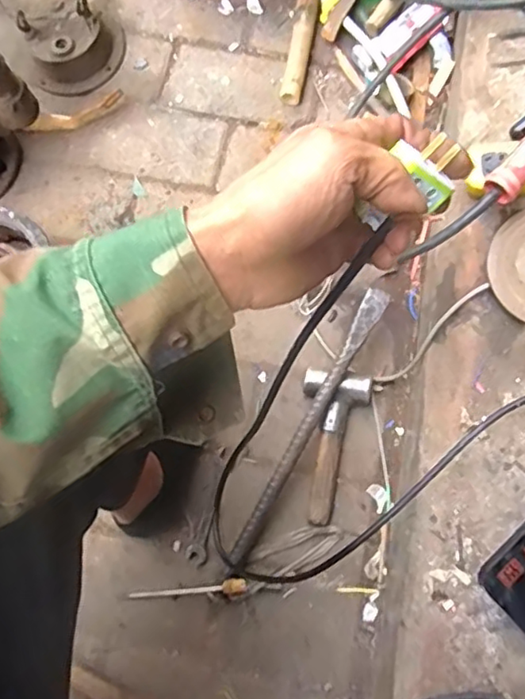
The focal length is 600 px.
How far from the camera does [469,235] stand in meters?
0.715

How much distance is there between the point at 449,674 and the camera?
0.619m

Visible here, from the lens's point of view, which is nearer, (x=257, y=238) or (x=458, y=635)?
(x=257, y=238)

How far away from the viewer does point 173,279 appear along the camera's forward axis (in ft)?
0.872

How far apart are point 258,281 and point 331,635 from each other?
64.7cm

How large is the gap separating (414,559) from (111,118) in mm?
799

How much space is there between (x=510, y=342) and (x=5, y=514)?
1.797 ft

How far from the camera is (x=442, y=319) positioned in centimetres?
71.7

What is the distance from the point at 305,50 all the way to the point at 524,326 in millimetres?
586

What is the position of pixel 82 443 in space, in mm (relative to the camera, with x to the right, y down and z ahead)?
(-90, 47, 314)

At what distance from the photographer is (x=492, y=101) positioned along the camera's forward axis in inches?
28.86

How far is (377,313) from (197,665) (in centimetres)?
50.9

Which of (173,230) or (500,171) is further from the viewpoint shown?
(500,171)

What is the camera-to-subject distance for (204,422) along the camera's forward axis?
38.6 centimetres

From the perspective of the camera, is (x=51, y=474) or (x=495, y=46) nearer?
(x=51, y=474)

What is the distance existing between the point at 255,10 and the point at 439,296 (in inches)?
23.68

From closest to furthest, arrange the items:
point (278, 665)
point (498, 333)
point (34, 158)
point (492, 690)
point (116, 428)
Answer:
1. point (116, 428)
2. point (492, 690)
3. point (498, 333)
4. point (278, 665)
5. point (34, 158)

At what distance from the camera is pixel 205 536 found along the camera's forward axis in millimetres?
823

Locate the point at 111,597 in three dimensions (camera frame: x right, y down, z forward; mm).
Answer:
(-196, 324, 824)

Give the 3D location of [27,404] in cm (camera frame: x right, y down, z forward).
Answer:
(-10.5, 2.4, 27.9)

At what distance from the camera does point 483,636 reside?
0.616 m

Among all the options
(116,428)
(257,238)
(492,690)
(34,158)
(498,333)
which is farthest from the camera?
(34,158)

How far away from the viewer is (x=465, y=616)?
0.623 meters
